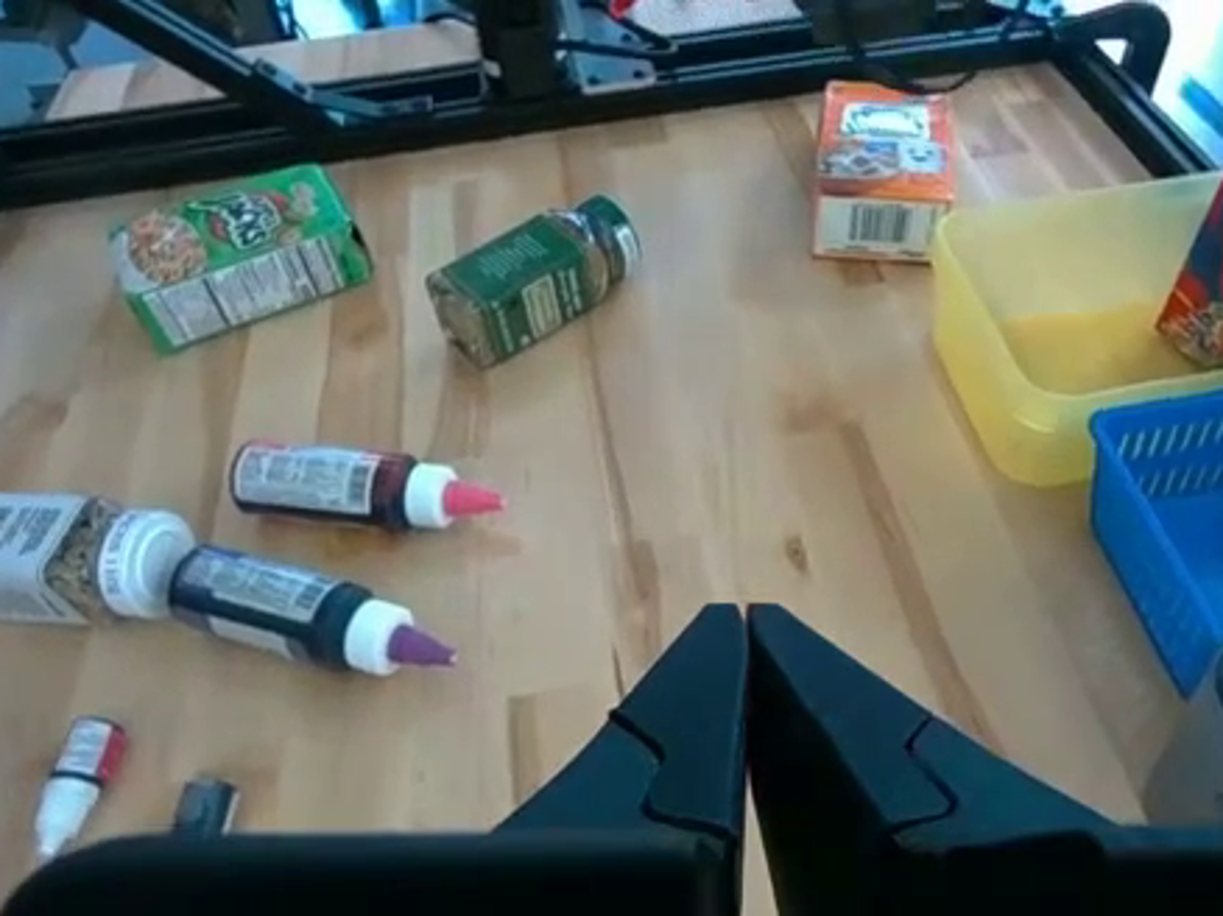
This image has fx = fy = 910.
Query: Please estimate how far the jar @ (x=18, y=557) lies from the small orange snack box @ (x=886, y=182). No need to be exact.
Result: Approx. 44 centimeters
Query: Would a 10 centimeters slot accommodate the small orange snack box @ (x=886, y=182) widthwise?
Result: Yes
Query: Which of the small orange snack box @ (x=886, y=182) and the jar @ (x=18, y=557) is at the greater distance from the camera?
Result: The small orange snack box
